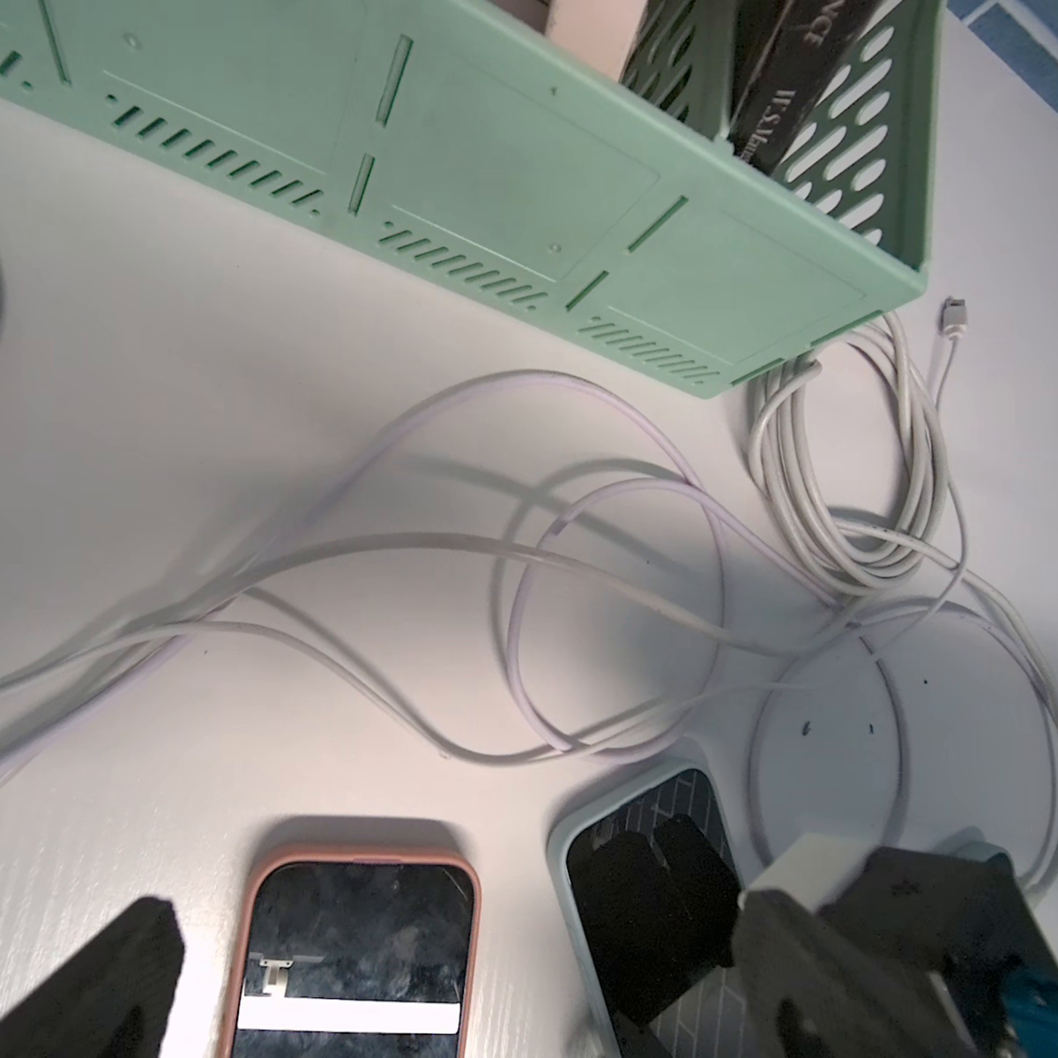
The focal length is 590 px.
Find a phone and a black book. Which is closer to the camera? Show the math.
Phone: pixel (351, 967), depth ≈ 17.8 cm
Black book: pixel (804, 49), depth ≈ 12.4 cm
Depths: 12.4 < 17.8
Answer: black book
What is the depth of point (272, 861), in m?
0.172
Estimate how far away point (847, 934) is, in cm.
15.1
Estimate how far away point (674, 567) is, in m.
0.247
